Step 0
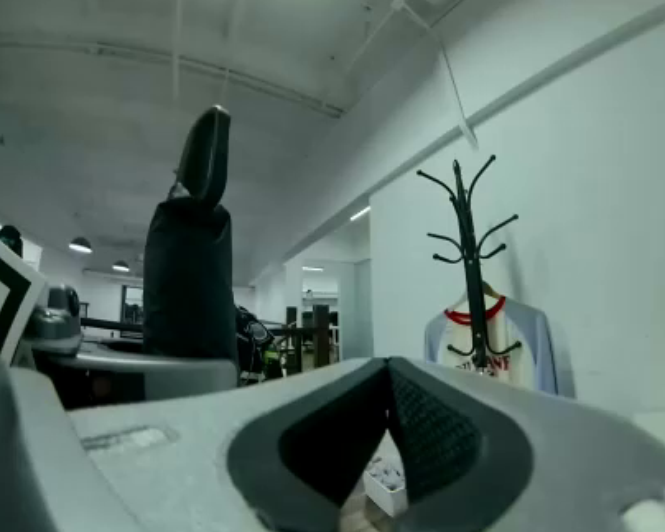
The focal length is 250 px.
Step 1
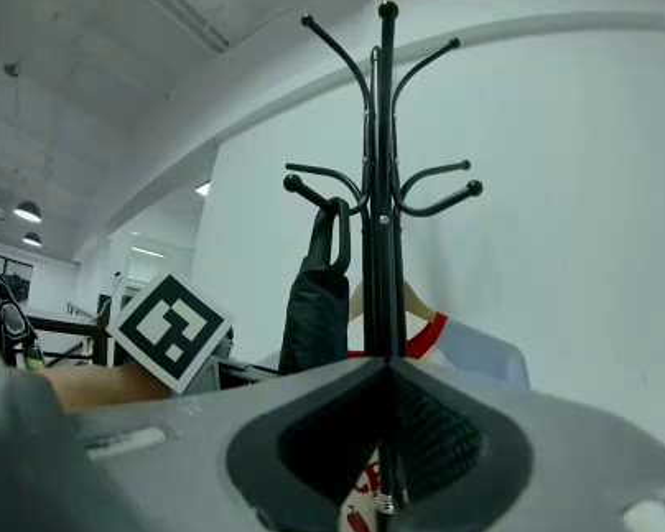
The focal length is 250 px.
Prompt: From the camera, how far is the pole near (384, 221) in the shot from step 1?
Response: 31.7 cm

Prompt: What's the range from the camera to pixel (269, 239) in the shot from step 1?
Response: 93.8 cm

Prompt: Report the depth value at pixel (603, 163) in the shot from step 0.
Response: 52.8 cm

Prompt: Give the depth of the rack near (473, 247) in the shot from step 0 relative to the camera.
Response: 77.2 cm

